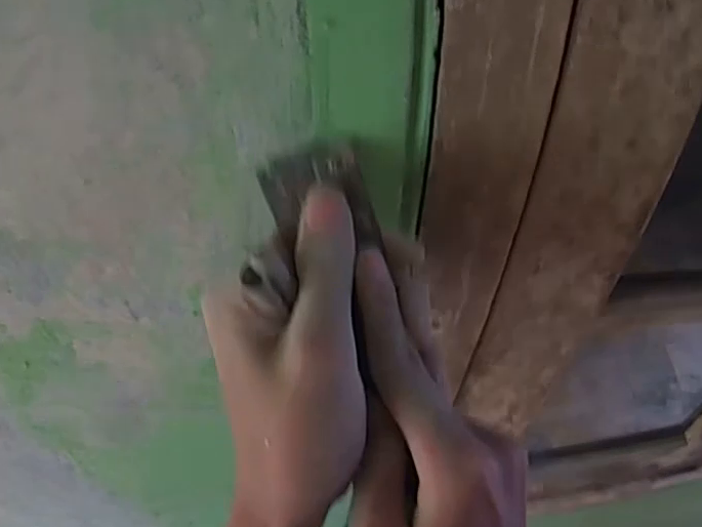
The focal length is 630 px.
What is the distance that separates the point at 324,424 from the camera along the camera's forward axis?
210 millimetres

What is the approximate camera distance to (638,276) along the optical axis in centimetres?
41.3

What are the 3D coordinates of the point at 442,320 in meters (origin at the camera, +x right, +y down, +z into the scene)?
(0.049, 0.029, 0.335)

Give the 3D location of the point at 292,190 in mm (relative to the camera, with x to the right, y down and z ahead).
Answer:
(-21, -27, 235)

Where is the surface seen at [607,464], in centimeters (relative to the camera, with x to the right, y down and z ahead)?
(29.2, 20.1, 62.9)

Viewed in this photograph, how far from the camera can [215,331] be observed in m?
0.228

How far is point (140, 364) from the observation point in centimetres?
31.9

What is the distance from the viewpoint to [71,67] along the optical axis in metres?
0.182

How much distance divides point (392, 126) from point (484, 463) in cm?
12.3

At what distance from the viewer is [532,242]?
299mm

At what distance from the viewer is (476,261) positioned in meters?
0.300

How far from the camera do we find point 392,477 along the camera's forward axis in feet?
0.723

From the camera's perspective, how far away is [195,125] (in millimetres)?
213
